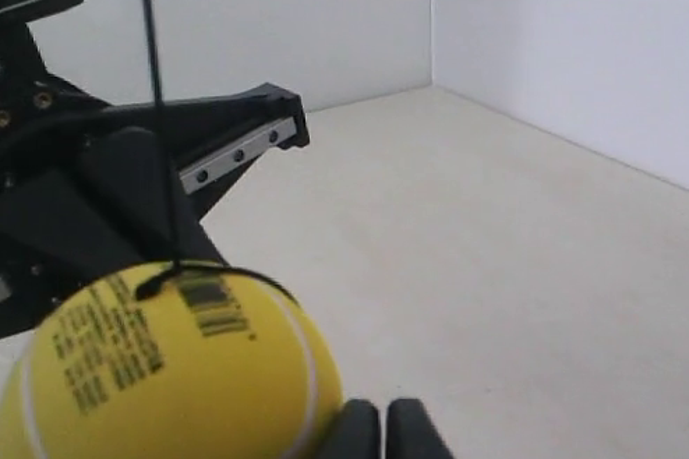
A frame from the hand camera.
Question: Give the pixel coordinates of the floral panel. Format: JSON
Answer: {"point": null}

